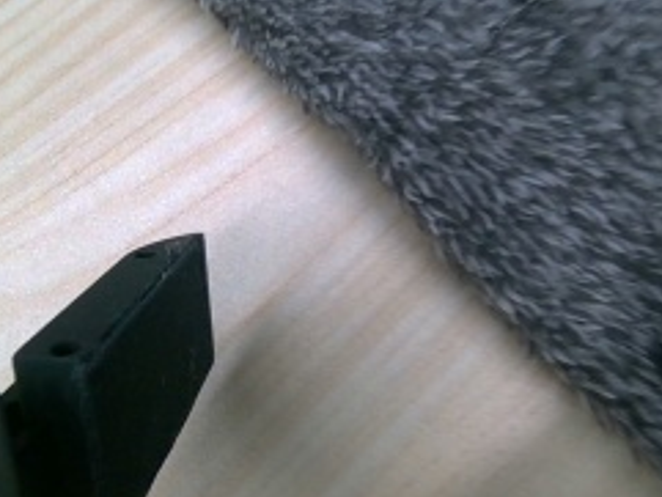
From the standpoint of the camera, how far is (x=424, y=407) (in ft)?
0.343

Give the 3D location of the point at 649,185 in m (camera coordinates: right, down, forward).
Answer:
(0.051, -0.010, 0.090)

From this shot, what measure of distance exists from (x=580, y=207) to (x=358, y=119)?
0.149ft

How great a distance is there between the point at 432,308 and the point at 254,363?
0.112ft

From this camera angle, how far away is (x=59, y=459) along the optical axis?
0.066 metres

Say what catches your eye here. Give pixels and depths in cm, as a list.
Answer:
- towel [655,86]: 9.9 cm

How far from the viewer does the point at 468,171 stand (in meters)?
0.108

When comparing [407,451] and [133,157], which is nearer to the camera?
[407,451]

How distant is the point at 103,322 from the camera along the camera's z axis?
7.0 centimetres

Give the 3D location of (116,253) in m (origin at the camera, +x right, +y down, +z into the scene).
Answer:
(-0.041, 0.001, 0.121)

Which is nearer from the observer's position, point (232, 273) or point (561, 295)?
point (561, 295)

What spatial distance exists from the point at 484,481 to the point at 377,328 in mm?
32

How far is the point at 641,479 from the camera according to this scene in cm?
9.6

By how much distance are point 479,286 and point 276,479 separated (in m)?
0.049

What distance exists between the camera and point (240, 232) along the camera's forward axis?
0.119 m

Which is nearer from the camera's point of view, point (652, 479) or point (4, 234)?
point (652, 479)

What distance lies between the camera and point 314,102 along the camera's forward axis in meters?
0.120

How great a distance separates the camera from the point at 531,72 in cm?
10.7
